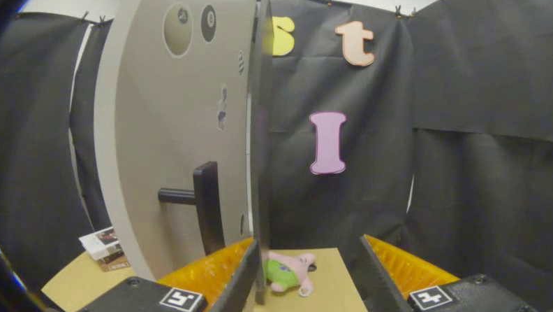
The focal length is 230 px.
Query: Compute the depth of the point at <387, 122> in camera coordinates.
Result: 99.5 cm.
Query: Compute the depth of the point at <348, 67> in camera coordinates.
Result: 95.8 cm.
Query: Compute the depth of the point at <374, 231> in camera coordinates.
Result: 108.7 cm.
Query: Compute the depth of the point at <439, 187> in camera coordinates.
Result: 80.7 cm.
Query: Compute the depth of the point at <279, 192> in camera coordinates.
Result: 106.7 cm.
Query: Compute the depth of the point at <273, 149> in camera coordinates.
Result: 103.3 cm.
